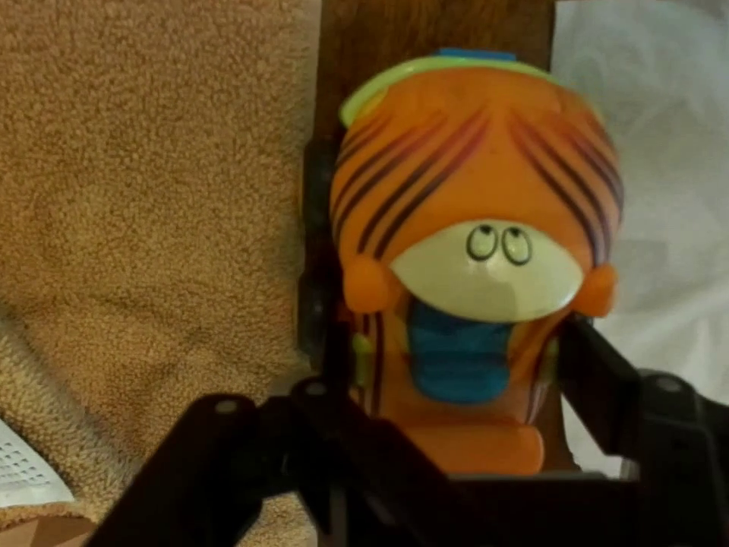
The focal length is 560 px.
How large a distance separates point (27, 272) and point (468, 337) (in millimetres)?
143

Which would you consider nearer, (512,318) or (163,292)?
(512,318)

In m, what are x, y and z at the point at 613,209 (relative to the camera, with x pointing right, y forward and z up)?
(0.062, 0.140, 0.016)

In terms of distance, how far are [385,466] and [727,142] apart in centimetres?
16.1

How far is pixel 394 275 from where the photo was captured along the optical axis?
0.448ft

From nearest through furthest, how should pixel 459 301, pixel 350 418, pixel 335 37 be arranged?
pixel 350 418, pixel 459 301, pixel 335 37

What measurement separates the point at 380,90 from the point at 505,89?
31 mm

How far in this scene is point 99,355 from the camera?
0.195 meters

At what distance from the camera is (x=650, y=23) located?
169 mm

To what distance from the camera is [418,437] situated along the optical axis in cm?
15.8

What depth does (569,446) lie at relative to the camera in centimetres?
22.3

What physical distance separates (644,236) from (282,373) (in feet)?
0.447

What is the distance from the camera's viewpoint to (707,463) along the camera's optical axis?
91mm

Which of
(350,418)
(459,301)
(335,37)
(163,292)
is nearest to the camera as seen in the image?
(350,418)

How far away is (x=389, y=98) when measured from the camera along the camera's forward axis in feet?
0.448

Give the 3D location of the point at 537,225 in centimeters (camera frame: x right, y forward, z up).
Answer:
(4.1, 13.2, 1.1)

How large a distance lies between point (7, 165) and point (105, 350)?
6.8 centimetres

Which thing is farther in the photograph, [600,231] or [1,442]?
[1,442]

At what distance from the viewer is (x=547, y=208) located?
0.132 meters

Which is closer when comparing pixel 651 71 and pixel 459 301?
pixel 459 301

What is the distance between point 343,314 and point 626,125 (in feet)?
0.355

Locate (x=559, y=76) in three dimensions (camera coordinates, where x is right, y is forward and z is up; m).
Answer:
(0.060, 0.173, 0.061)

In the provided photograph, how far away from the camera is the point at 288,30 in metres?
0.162
